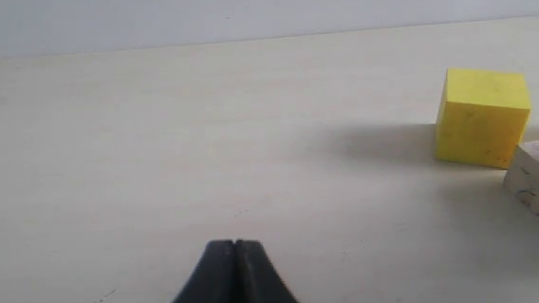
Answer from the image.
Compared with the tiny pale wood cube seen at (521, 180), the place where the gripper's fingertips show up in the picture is lower.
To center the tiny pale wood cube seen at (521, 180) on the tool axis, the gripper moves 0.217 m right and 0.075 m down.
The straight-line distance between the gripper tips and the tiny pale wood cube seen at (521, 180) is 0.322 m.
